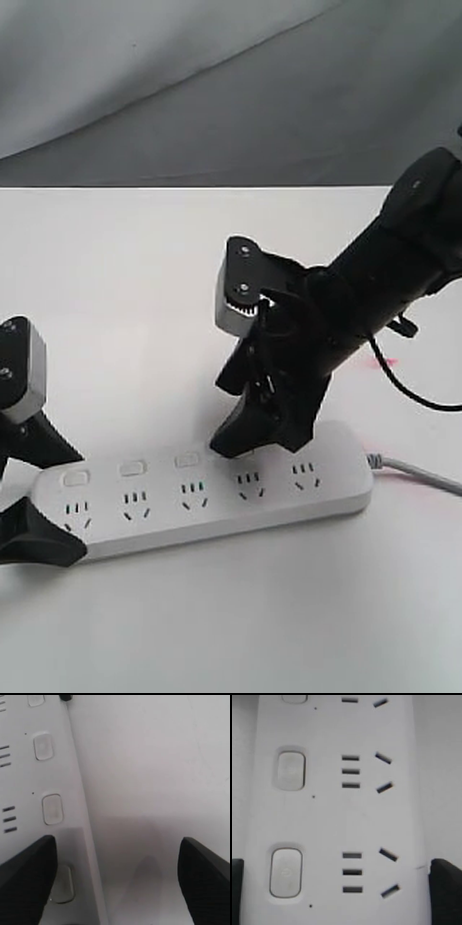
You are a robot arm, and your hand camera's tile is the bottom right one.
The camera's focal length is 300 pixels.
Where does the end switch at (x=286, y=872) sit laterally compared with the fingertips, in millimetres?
left 20
